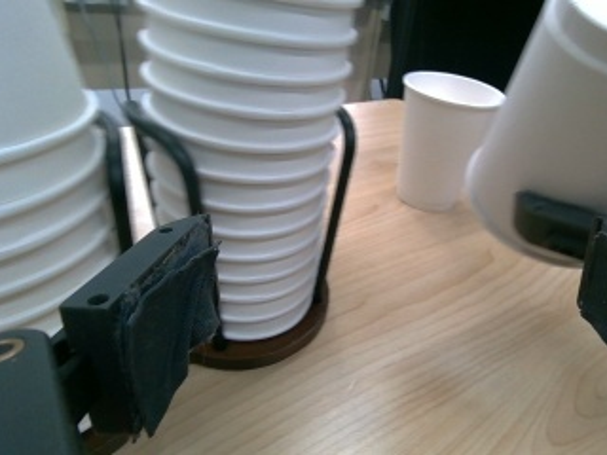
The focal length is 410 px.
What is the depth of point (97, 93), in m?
1.41
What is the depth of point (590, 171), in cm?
15.6
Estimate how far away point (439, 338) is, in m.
0.26
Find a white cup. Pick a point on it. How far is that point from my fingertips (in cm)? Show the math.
Where the fingertips would meet: at (391, 254), depth ≈ 11.4 cm
White cup: at (452, 103), depth ≈ 32.2 cm
Ahead = object depth − fingertip depth = 32.2 − 11.4 = 20.8 cm
Right of the fingertips ≈ 6.6 cm
Down from the fingertips ≈ -10.5 cm
Straight-line distance = √(ahead² + right² + down²) = √(20.8² + 6.6² + (-10.5)²) = 24.2 cm
